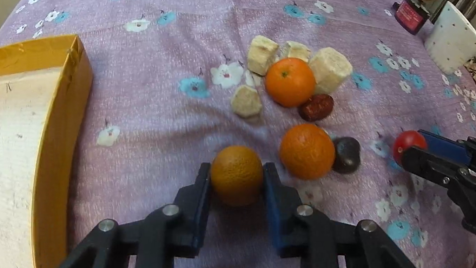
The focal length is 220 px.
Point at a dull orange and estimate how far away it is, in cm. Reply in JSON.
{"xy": [236, 180], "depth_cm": 9.8}
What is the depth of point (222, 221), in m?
0.115
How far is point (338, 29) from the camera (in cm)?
22.1
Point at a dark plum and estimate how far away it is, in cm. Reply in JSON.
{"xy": [345, 155], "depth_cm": 12.8}
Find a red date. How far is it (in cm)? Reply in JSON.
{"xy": [316, 107], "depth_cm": 14.7}
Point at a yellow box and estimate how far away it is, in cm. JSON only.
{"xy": [60, 117], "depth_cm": 10.2}
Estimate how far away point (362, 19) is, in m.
0.249
